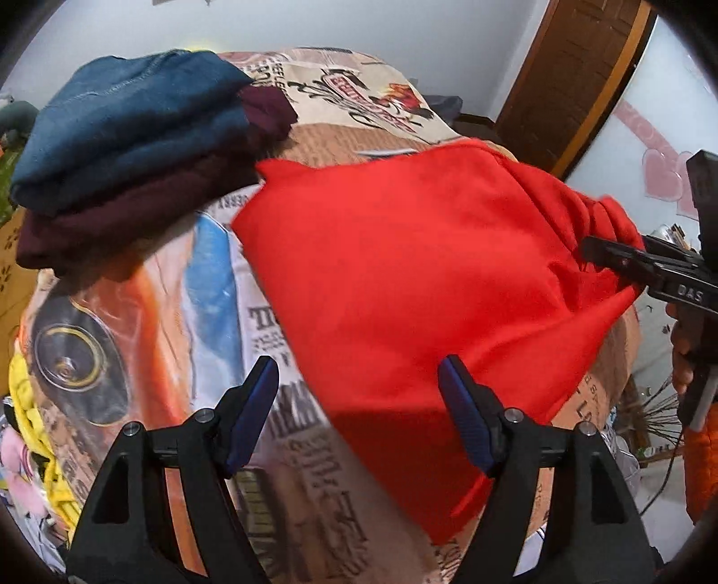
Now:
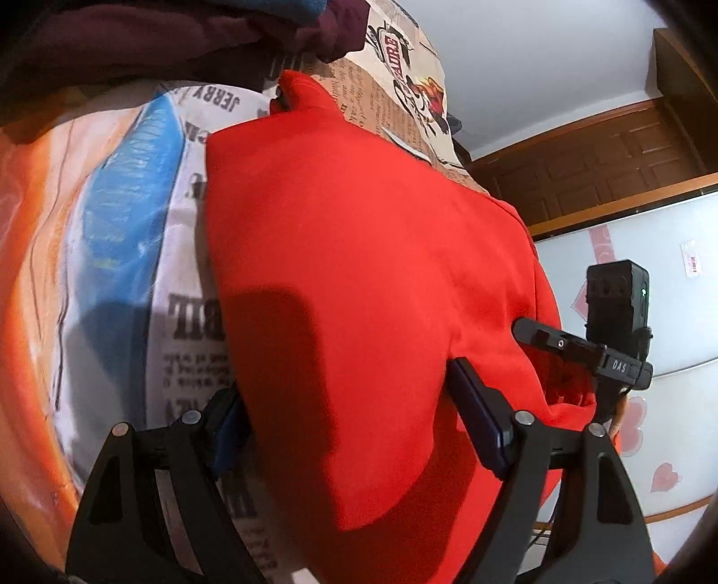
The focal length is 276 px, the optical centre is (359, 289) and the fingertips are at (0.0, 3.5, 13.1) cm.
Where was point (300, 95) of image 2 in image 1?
[268, 175]
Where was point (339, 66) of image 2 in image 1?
[298, 133]
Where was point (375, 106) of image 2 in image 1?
[342, 141]
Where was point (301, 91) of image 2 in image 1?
[267, 173]
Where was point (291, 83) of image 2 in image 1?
[261, 171]
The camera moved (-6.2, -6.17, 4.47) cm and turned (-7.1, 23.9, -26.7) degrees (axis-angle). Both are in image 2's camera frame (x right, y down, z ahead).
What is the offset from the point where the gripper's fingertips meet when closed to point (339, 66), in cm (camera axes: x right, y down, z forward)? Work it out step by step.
Match in image 1: (298, 133)
Lens distortion: too large to triangulate
Depth by eye ≈ 19.7 cm
Right of the camera ≈ -1.9 cm
Down from the camera ≈ -21.0 cm
Offset = (right, down, depth) - fingertips = (-1.9, -21.0, 19.7) - (0.0, 3.5, 13.1) = (-1.9, -24.5, 6.6) cm
Between the fingers? no
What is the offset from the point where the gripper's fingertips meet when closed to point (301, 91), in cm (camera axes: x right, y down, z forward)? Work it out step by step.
Match in image 1: (267, 173)
Lens distortion: too large to triangulate
Depth by eye ≈ 11.8 cm
Right of the camera ≈ -3.1 cm
Down from the camera ≈ -10.7 cm
Offset = (right, down, depth) - fingertips = (-3.1, -10.7, 11.8) - (0.0, 3.5, 13.1) = (-3.1, -14.2, -1.3) cm
Between the fingers? no
